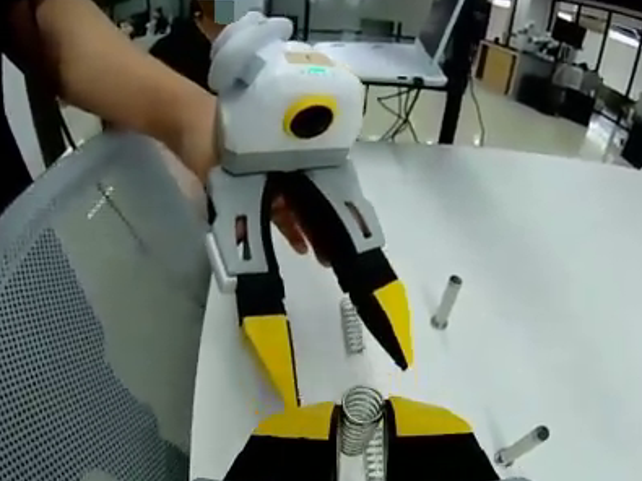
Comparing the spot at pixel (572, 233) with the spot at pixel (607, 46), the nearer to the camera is the spot at pixel (572, 233).
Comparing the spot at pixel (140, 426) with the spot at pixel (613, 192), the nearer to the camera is the spot at pixel (140, 426).
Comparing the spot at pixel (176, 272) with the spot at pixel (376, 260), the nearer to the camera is the spot at pixel (376, 260).
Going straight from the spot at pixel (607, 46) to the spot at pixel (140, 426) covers 6619 mm.
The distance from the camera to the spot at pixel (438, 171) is 544 mm.
